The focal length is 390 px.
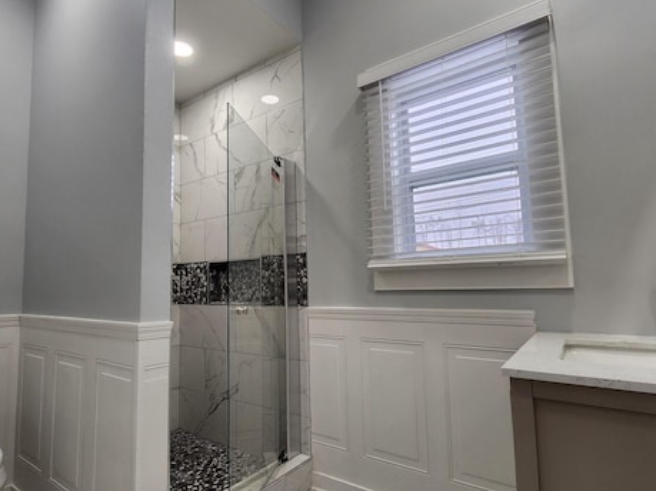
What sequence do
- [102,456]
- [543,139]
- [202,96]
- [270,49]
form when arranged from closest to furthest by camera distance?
1. [102,456]
2. [543,139]
3. [270,49]
4. [202,96]

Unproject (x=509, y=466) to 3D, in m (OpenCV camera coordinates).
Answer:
(0.69, 0.86, 1.57)

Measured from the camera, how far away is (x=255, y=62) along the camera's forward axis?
8.13 feet

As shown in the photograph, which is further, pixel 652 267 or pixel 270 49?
pixel 270 49

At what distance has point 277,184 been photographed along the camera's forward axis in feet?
6.99

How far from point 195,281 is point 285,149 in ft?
3.70

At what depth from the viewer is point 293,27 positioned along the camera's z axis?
226 cm

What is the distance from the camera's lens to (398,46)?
1.98 m

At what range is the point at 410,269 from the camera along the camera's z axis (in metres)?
1.84

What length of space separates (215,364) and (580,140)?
2.11 m

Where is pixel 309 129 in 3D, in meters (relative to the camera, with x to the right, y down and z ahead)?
(-0.12, -0.66, 2.23)

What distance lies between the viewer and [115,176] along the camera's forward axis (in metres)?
1.47

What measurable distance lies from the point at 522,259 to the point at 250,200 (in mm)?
1156

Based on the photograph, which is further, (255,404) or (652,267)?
(255,404)

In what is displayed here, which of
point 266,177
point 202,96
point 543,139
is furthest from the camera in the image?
point 202,96

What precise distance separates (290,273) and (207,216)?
0.85 metres

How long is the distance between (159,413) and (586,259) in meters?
1.64

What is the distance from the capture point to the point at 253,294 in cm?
176

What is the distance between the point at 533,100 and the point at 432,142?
402mm

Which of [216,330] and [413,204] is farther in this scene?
[216,330]

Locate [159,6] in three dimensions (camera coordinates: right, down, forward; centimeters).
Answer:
(-65, -91, 145)

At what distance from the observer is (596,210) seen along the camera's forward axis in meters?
1.51

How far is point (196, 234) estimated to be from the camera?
2709 millimetres
